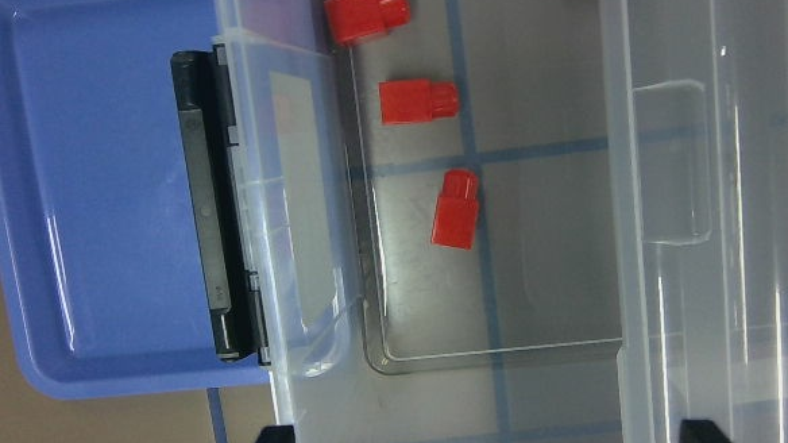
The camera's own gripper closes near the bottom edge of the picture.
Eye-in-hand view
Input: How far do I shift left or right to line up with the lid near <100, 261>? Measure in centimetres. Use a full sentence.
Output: The off-center distance of the lid near <100, 261> from the gripper centerline is 28.5 cm to the left.
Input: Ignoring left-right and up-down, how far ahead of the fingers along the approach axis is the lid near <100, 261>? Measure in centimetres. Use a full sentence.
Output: The fingertips would come level with the lid near <100, 261> after a forward move of 34.2 cm.
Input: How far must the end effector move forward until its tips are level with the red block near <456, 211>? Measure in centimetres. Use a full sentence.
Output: The approach-axis offset between the TCP and the red block near <456, 211> is 31.2 cm.
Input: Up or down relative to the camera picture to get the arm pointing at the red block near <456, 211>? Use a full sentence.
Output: Pointing the TCP at the red block near <456, 211> means moving it in the image up.
